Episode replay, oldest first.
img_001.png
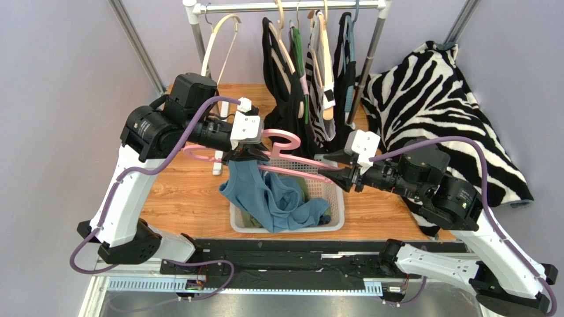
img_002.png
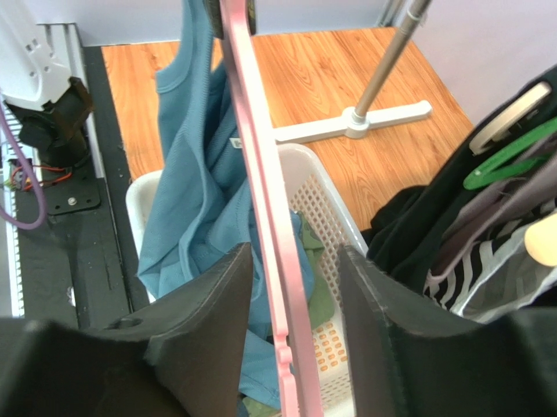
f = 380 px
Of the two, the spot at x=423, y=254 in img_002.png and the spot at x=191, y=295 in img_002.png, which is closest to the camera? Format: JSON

{"estimate": "spot at x=191, y=295 in img_002.png"}

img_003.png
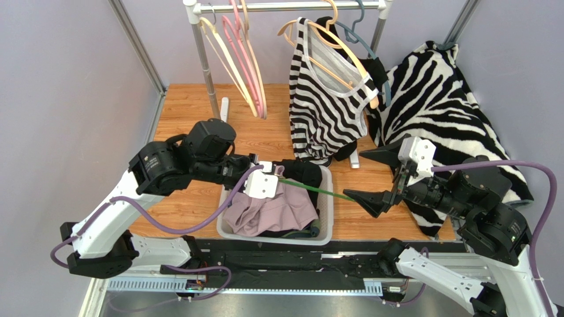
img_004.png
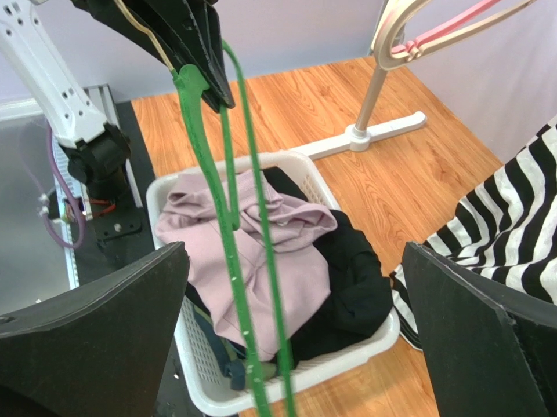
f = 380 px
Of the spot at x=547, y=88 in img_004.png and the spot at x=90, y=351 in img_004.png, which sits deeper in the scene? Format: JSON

{"estimate": "spot at x=547, y=88 in img_004.png"}

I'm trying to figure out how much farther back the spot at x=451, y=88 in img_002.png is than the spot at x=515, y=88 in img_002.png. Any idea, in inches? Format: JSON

{"estimate_in": 5.6}

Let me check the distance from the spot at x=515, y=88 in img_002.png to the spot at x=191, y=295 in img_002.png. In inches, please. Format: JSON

{"estimate_in": 32.1}

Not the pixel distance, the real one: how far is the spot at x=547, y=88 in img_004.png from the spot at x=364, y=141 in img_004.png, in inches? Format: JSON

{"estimate_in": 13.9}

